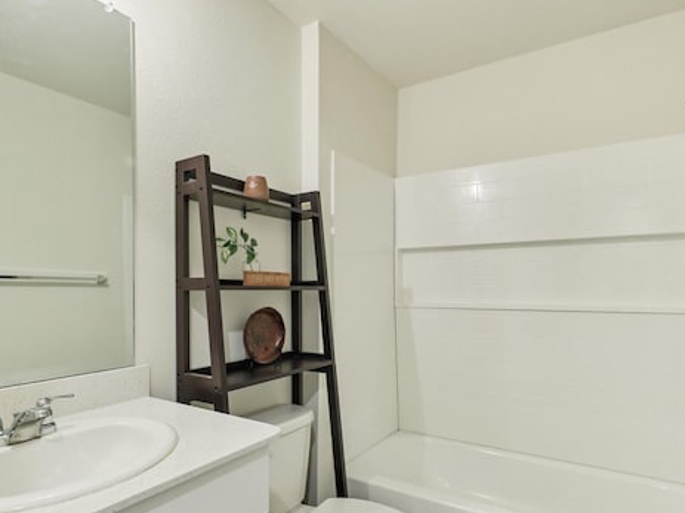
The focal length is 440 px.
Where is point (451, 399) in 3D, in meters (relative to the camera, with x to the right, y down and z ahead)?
(0.61, 0.80, 2.47)

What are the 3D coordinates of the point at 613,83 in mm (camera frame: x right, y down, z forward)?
(1314, -837, 2306)

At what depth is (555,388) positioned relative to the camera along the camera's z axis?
7.30 feet

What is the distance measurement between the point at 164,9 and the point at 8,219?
2.93ft

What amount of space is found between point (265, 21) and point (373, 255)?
1.23 metres

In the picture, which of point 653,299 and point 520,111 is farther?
point 520,111

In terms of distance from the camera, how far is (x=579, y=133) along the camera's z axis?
237cm

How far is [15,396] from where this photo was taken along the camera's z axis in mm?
1049

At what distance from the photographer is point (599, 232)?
2155 mm

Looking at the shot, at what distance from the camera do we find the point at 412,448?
240 cm

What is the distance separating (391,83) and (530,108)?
81 centimetres

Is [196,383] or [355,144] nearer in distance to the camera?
[196,383]

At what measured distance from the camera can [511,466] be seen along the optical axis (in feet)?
7.27

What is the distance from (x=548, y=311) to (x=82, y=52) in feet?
7.26

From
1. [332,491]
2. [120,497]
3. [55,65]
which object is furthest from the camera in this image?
[332,491]

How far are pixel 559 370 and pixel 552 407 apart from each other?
19 centimetres

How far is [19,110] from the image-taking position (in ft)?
3.83

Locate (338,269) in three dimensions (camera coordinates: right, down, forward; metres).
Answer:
(-0.03, 0.07, 2.14)

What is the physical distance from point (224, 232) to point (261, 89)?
668mm

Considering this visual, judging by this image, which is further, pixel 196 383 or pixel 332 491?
pixel 332 491

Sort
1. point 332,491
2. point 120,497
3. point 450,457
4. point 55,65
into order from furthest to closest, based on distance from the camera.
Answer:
point 450,457, point 332,491, point 55,65, point 120,497

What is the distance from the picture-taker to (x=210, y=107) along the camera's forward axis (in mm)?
1686

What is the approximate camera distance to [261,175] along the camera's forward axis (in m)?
1.90
